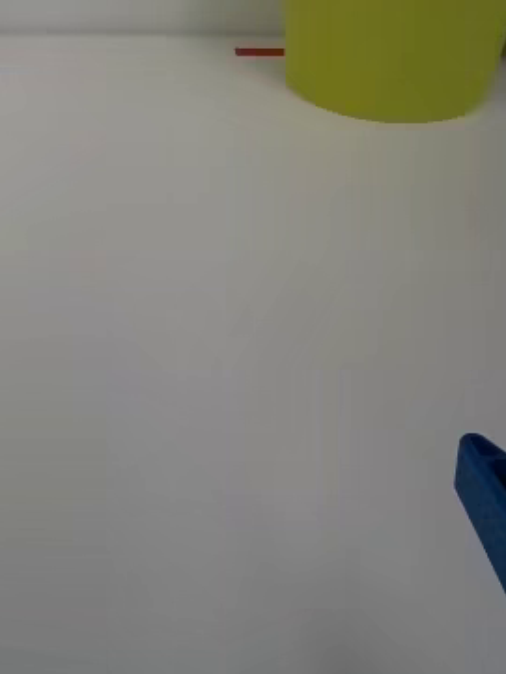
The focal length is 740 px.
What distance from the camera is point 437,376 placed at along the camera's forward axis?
330 mm

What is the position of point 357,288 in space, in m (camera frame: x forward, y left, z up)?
(0.374, -0.052, 0.025)

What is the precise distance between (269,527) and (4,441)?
0.109 metres

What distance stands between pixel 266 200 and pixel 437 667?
26.9 centimetres

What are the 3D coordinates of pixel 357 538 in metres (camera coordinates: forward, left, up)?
(0.269, -0.036, -0.070)

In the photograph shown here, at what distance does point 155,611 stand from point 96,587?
2.2 cm

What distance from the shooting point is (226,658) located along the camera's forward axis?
0.235m

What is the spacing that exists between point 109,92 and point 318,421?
349mm

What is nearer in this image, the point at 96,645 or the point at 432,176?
the point at 96,645

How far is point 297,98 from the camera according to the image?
54.5cm

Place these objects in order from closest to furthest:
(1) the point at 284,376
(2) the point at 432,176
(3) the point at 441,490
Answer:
1. (3) the point at 441,490
2. (1) the point at 284,376
3. (2) the point at 432,176

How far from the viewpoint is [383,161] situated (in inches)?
18.64

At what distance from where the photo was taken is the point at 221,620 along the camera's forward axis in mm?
244

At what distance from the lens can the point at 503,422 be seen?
0.311 metres

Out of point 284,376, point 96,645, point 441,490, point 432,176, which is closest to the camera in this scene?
point 96,645

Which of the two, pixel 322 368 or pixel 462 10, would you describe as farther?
pixel 462 10

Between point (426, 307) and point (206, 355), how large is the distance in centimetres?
11.2

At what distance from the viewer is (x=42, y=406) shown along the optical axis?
30.5cm

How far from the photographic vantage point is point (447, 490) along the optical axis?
0.285 meters

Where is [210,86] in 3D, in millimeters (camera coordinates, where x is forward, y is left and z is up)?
(555, 33, 196)

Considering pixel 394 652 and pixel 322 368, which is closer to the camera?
pixel 394 652

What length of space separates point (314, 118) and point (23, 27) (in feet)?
0.987

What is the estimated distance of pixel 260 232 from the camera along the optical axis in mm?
408
